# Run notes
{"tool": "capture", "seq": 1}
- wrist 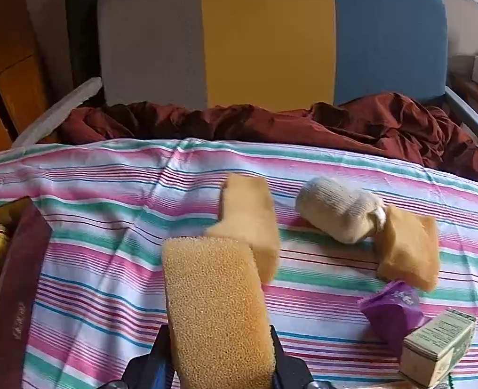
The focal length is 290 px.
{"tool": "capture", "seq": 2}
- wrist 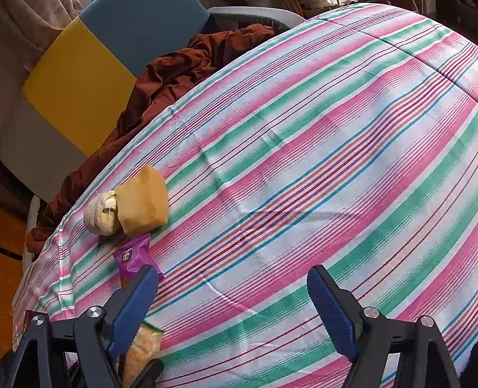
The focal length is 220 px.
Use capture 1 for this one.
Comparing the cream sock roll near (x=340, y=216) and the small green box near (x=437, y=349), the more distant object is the cream sock roll.
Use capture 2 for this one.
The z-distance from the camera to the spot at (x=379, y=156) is 16 centimetres.
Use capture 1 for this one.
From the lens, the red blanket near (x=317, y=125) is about 40 centimetres away.
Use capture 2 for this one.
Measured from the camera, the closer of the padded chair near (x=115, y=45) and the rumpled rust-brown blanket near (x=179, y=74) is the rumpled rust-brown blanket.
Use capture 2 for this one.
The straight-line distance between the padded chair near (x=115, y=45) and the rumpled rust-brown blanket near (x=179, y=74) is 42 centimetres.
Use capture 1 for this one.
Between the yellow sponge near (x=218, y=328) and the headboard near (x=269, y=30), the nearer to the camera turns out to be the yellow sponge.
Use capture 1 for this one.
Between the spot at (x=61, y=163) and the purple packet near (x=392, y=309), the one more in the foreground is the purple packet near (x=392, y=309).
